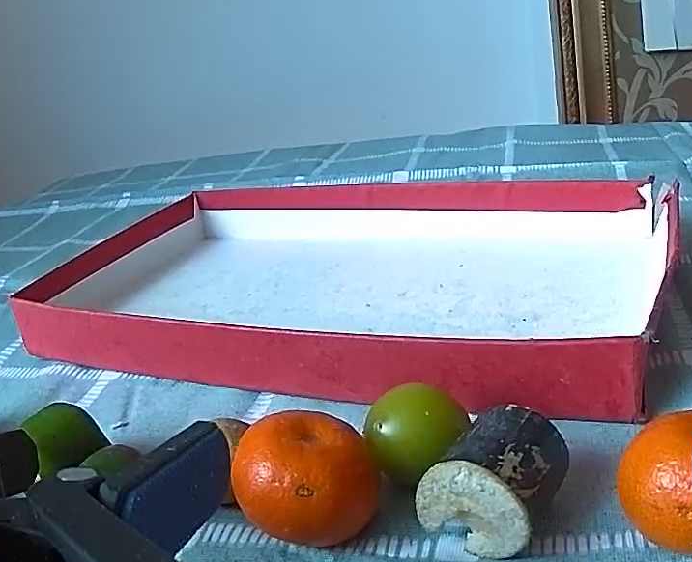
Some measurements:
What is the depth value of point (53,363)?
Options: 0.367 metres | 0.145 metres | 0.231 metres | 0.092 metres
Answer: 0.367 metres
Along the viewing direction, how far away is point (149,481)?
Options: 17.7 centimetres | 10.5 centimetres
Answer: 10.5 centimetres
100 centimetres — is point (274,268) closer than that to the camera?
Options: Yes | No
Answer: Yes
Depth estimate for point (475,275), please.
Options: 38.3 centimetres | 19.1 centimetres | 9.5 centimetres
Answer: 38.3 centimetres
